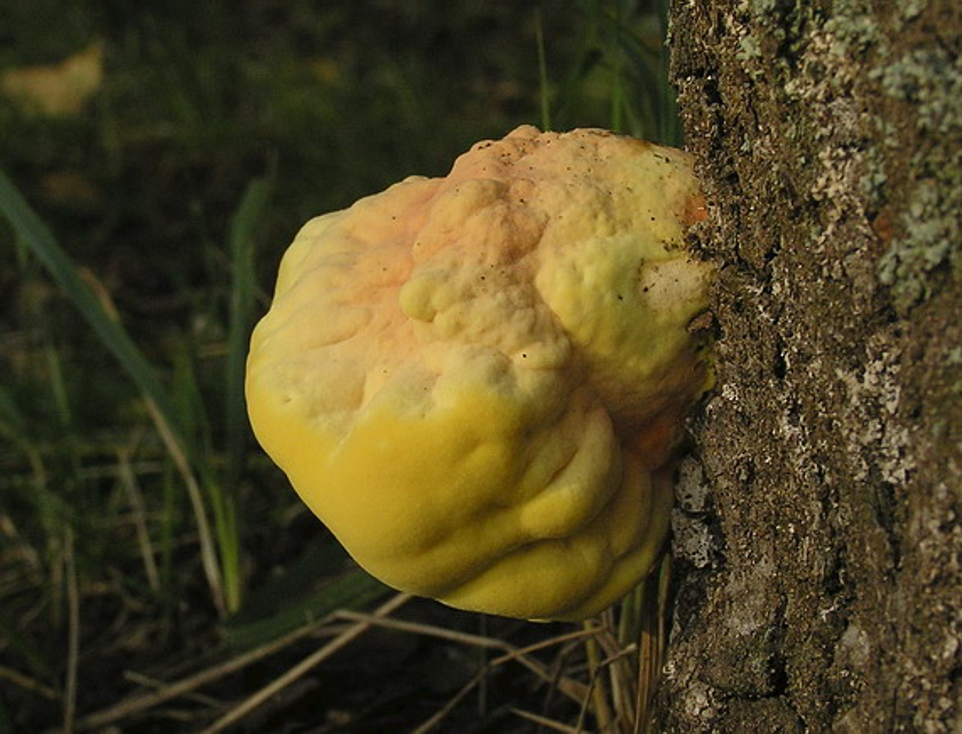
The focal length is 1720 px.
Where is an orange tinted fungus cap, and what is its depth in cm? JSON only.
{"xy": [493, 370], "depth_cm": 40.0}
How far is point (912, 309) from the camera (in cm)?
38.5
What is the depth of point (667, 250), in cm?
42.2
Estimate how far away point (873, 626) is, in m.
0.41
